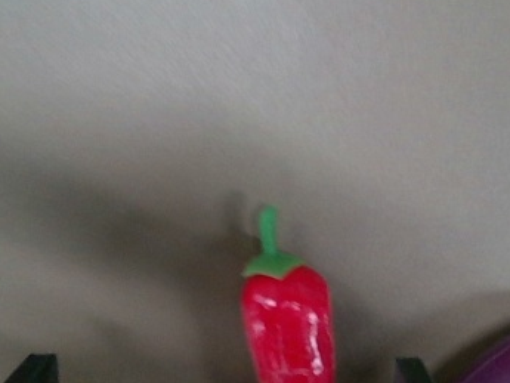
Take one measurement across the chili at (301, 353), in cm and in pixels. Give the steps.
Actual span: about 2.8 cm
Opposite edges: (252, 358), (334, 350)
Apparent span = sqrt((334 - 252)^2 + (358 - 350)^2) = 82 px
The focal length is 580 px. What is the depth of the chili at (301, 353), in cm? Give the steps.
Distance = focal length * actual span / apparent span = 580 * 2.8 / 82 = 19.8 cm
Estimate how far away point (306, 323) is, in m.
0.186
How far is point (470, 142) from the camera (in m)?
0.212
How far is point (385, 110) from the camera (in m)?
0.207
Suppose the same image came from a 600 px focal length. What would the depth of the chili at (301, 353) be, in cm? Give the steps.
Distance = focal length * actual span / apparent span = 600 * 2.8 / 82 = 20.5 cm
